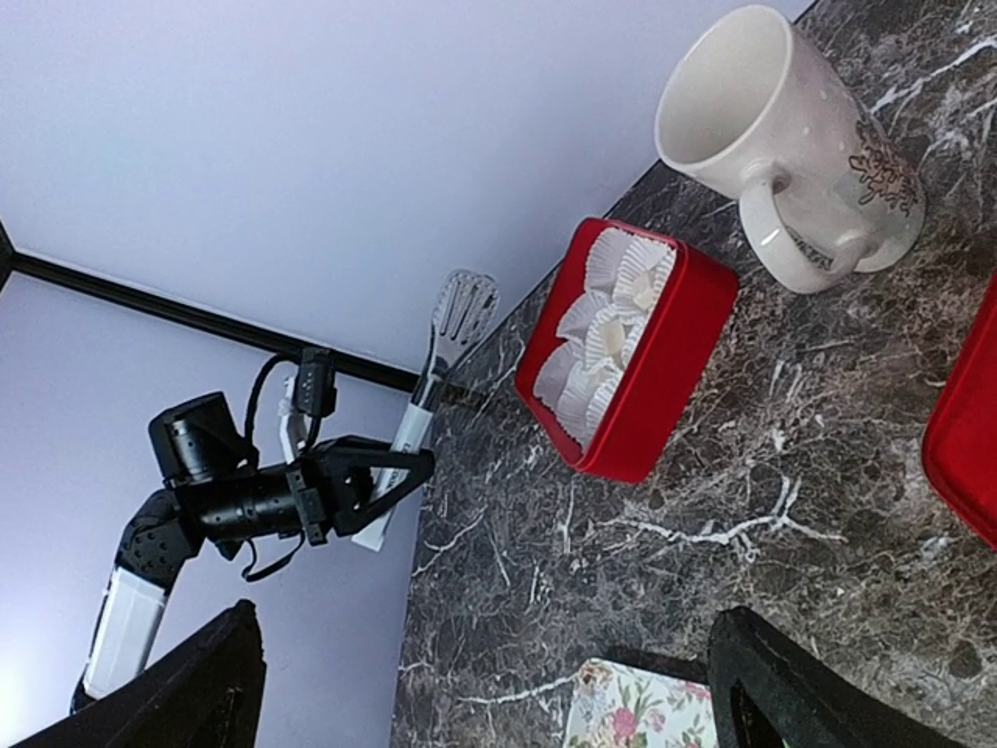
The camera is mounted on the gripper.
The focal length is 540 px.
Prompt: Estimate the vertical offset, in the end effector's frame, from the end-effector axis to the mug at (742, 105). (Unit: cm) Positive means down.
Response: -11

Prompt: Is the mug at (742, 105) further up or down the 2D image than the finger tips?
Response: up

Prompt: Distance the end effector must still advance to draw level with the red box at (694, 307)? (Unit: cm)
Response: 27

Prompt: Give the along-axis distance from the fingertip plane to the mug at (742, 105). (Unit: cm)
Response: 21

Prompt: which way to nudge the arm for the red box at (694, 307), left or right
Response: right

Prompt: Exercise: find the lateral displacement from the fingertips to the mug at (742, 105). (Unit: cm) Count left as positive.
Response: -13

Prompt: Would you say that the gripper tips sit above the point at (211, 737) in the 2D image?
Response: yes

